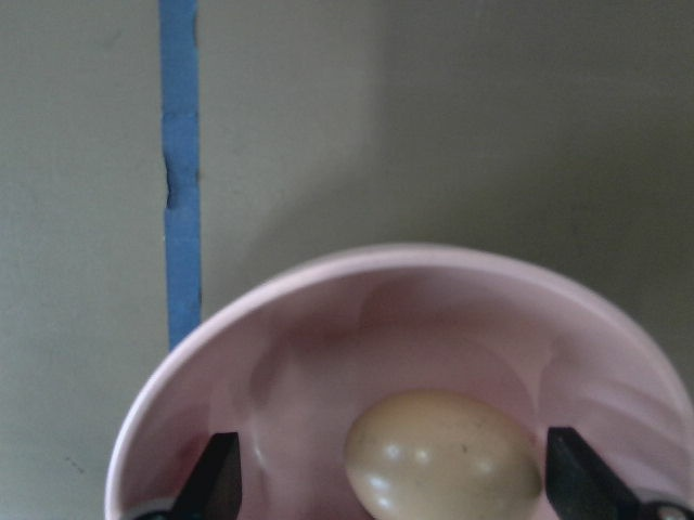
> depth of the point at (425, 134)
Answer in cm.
14.2 centimetres
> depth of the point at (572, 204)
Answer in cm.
15.0 centimetres
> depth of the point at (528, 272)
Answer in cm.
14.6 centimetres
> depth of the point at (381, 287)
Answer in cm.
14.4 centimetres
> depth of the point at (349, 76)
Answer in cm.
13.8 centimetres
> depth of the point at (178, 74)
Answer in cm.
13.7 centimetres
